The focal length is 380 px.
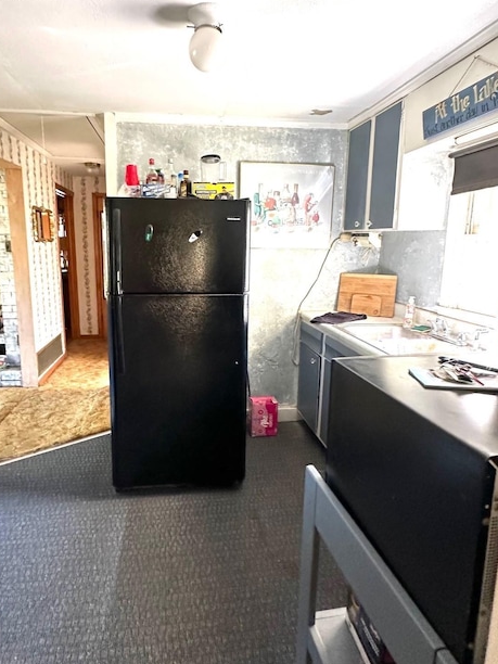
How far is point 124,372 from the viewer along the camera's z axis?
2100mm

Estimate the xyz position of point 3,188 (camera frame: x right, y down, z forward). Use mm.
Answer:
(-2285, -1343, 3250)

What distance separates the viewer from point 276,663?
4.89ft

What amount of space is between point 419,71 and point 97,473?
2.97 metres

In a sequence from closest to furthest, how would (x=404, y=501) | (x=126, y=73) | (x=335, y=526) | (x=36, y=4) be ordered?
(x=404, y=501)
(x=335, y=526)
(x=36, y=4)
(x=126, y=73)

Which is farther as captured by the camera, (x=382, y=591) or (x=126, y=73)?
(x=126, y=73)

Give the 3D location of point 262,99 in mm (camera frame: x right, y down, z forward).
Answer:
(75, -1482, 2326)

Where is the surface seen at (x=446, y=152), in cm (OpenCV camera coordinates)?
(108, -101, 217)

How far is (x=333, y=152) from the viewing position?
2876mm

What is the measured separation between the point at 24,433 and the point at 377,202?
302 centimetres

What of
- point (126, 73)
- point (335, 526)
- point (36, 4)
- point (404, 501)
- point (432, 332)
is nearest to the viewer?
point (404, 501)

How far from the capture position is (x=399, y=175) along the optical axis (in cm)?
228

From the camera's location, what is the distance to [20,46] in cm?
160

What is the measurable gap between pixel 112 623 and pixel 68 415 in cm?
193

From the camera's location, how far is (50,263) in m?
3.99

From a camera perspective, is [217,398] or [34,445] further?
[34,445]

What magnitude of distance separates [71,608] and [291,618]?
2.92 ft

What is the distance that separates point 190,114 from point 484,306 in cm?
223

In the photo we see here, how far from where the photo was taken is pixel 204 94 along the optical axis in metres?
2.22

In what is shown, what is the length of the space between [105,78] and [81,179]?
349 centimetres

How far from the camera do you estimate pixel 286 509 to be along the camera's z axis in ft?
7.44

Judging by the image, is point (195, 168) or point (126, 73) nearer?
point (126, 73)

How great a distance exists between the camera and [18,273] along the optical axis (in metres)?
3.36
